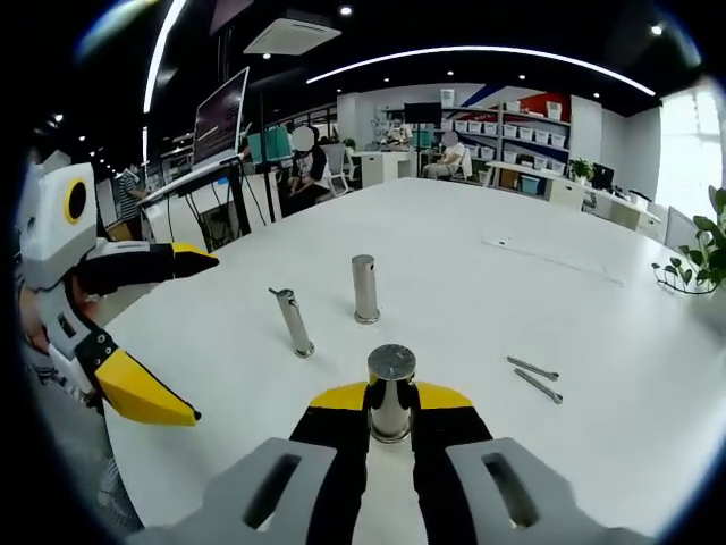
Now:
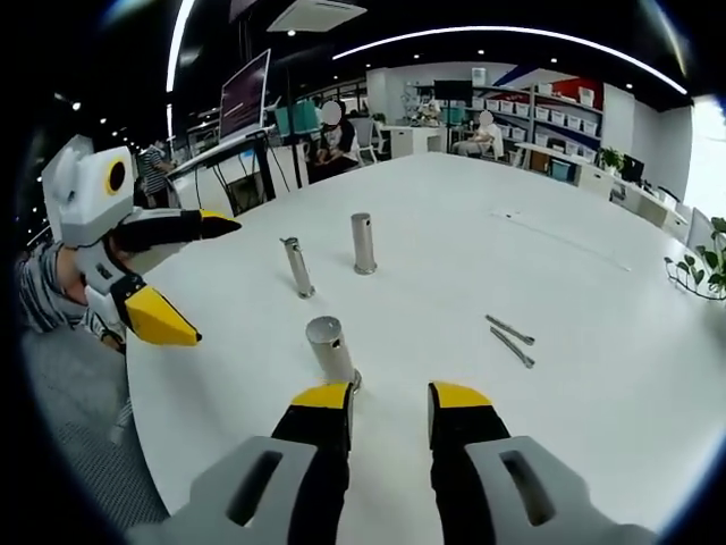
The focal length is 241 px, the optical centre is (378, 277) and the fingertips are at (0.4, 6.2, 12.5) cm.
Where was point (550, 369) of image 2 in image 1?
[576, 403]
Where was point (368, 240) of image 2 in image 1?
[371, 285]
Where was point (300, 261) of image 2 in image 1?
[296, 316]
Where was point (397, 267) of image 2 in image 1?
[401, 310]
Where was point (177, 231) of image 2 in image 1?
[147, 269]
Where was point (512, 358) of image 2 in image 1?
[542, 397]
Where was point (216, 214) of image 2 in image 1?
[189, 248]
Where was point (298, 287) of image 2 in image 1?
[295, 344]
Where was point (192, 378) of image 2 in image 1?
[190, 457]
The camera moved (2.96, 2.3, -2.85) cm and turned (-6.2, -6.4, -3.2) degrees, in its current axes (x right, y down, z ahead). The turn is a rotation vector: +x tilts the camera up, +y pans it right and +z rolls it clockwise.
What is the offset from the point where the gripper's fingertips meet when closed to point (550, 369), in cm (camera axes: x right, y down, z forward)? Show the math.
Same point in image 1: (576, 403)
Lens distortion: too large to triangulate
Depth by eye ≈ 14.9 cm
Right of the camera ≈ 14.1 cm
Down from the camera ≈ 7.5 cm
From the fingertips = (right, down, depth) - fingertips = (14.1, 7.5, 14.9) - (0.4, 6.2, 12.5) = (13.7, 1.3, 2.4) cm
Is that point where the fingertips would close? no
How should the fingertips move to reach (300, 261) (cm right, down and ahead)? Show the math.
Same point in image 1: (296, 316)
Lens distortion: small
Corrected for the turn = (296, 316) rotated by (6.2, 6.4, 3.2) degrees = (325, 285)
Disparity in x = 325 - 300 = 25 px
Pixels from centre = 325 - 378 = -53 px
Depth = (focal length · move right - pixels from centre · move ahead) / disparity = (241 · 2.96 - (-53) · (-2.85)) / 25 = (713.36 - 151.05) / 25 = 562.31 / 25 = 22.5 cm
Right of the camera ≈ -7.6 cm
Down from the camera ≈ -1.5 cm
From the fingertips = (right, down, depth) - fingertips = (-7.6, -1.5, 22.5) - (0.4, 6.2, 12.5) = (-8.0, -7.7, 10.0) cm
Is that point where the fingertips would close? no
